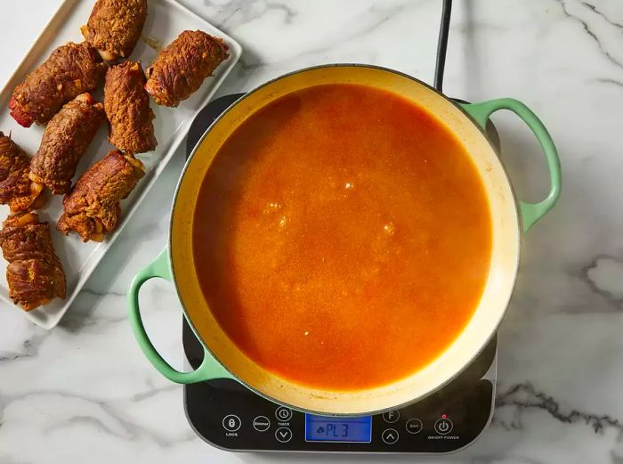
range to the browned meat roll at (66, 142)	0.921m
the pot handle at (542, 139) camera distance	0.824m
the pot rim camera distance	0.838m
